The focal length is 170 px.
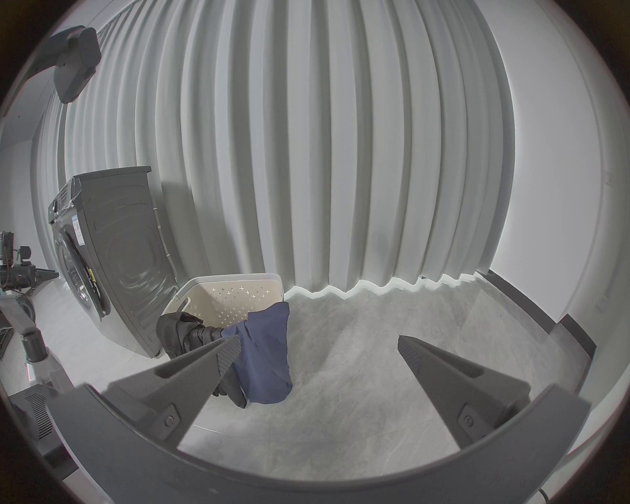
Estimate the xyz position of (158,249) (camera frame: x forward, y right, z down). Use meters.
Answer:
(0.661, -0.773, -0.014)

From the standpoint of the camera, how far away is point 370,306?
92.7 centimetres

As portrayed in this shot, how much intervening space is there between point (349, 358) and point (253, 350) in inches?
17.36

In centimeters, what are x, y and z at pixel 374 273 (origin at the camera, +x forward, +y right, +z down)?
(103.2, 36.8, 13.3)

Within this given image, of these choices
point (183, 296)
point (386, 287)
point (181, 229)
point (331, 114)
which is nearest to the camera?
point (183, 296)

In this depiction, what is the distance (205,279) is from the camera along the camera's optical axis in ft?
1.936

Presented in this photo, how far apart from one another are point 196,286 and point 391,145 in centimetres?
107.2

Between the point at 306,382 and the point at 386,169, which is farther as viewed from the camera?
the point at 386,169

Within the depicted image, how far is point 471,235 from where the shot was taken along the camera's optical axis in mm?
901

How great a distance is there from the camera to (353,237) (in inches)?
34.48

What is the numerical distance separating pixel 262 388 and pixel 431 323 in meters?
0.850

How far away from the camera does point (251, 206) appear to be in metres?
0.844

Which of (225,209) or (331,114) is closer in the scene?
(331,114)

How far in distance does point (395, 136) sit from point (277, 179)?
614 mm

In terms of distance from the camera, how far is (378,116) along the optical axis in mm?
680

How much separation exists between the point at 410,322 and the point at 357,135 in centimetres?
95.1

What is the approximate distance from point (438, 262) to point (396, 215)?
19.54 inches

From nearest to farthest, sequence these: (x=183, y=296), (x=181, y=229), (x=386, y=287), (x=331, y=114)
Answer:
(x=183, y=296) → (x=331, y=114) → (x=181, y=229) → (x=386, y=287)

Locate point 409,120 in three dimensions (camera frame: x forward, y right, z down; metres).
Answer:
(0.652, 0.469, -0.658)

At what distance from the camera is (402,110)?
606mm

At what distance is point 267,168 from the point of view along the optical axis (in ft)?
2.362

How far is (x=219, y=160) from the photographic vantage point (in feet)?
2.476

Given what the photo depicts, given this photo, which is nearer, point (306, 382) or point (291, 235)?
point (306, 382)
